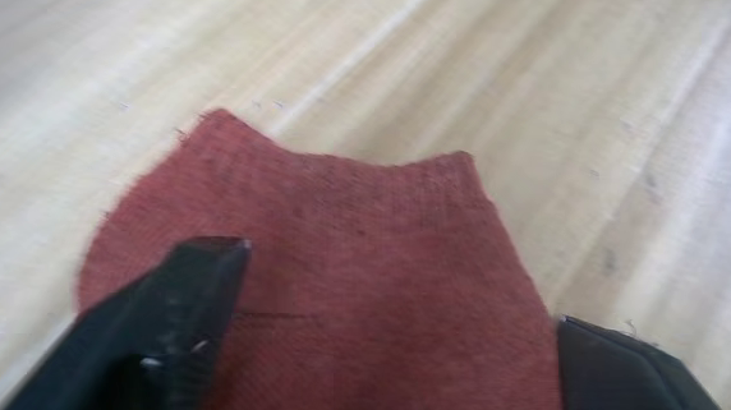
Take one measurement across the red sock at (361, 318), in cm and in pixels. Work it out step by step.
True size ≈ 6.5 cm
Edge pixels: (211, 392), (510, 245)
Size in pixels = √((510 - 211)² + (392 - 245)²) = 333 px
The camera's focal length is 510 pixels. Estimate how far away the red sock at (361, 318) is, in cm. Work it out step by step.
Depth = focal length · true size / size in pixels = 510 · 6.5 / 333 = 10.0 cm
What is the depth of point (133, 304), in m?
0.07
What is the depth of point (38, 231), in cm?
12.4
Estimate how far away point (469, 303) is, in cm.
9.7
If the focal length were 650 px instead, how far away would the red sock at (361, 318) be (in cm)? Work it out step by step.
Depth = focal length · true size / size in pixels = 650 · 6.5 / 333 = 12.7 cm
